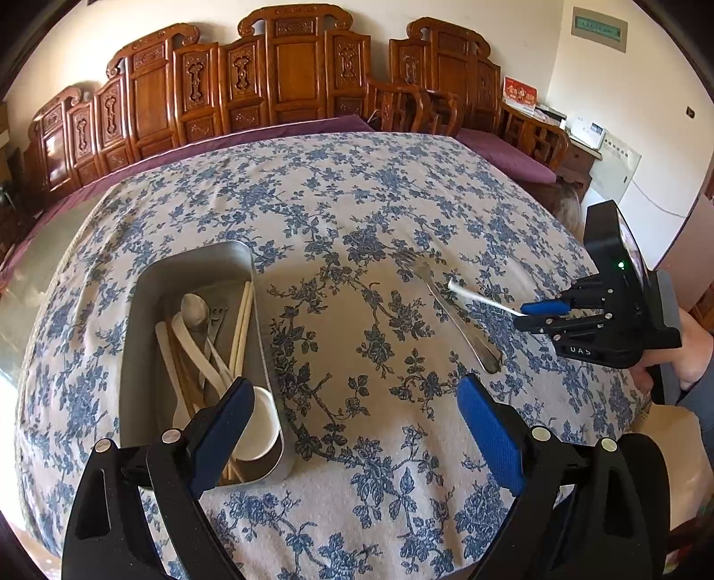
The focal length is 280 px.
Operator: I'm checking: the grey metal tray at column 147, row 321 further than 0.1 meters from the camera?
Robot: Yes.
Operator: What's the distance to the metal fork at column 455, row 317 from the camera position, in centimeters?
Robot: 26.4 centimeters.
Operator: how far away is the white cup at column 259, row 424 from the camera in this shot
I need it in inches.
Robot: 6.5 inches.
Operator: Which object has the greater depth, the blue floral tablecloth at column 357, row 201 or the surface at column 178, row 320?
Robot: The blue floral tablecloth at column 357, row 201.
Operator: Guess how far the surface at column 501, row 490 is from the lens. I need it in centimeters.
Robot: 16.0 centimeters.
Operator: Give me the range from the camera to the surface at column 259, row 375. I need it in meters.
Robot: 0.215 meters.
